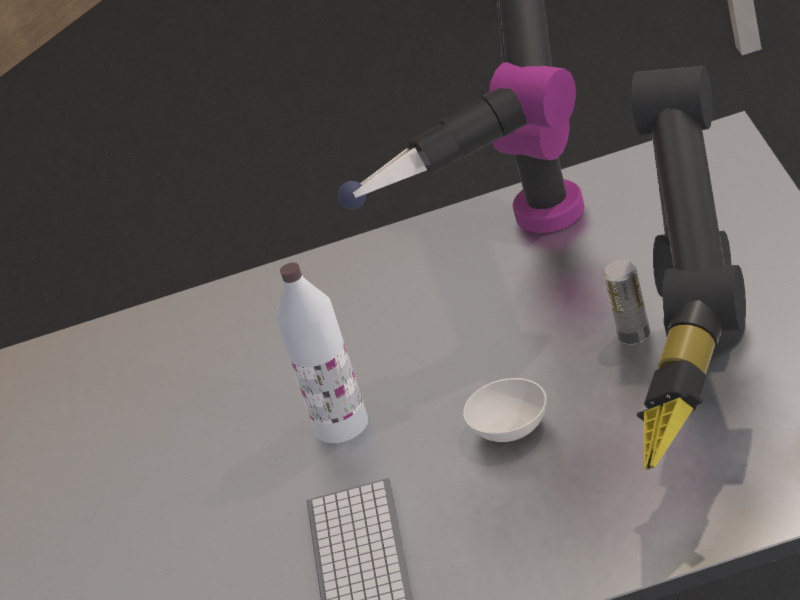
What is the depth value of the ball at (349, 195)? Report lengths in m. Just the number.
3.42

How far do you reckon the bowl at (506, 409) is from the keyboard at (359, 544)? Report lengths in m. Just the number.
0.35

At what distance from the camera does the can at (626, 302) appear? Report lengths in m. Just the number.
3.52

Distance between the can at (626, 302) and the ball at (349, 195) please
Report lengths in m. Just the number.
0.47

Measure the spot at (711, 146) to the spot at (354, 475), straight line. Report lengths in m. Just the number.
0.95

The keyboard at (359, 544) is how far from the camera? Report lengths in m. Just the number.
3.32

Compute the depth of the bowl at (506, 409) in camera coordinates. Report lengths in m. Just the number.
3.51

